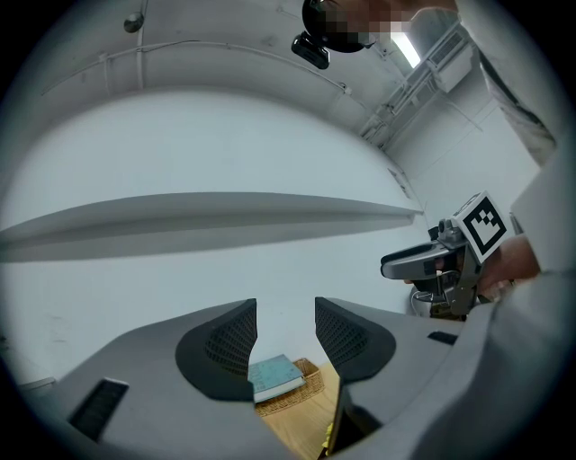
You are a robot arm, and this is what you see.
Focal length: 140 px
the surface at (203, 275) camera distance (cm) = 43.3
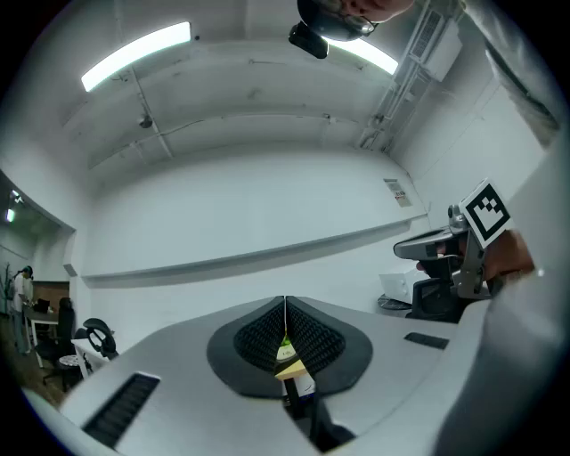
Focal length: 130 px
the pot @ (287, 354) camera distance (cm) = 58.8
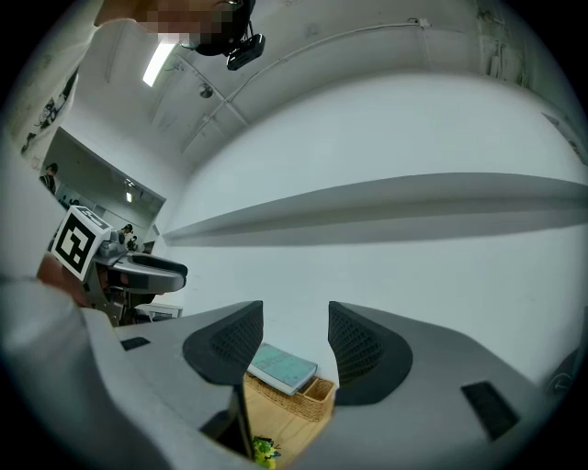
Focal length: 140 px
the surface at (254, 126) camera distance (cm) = 140.0
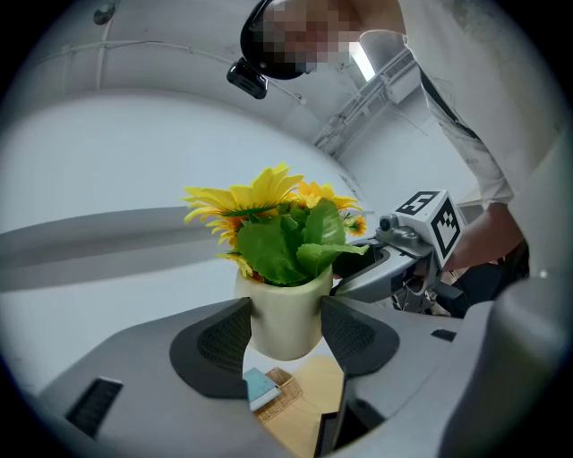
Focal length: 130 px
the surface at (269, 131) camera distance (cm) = 128.1
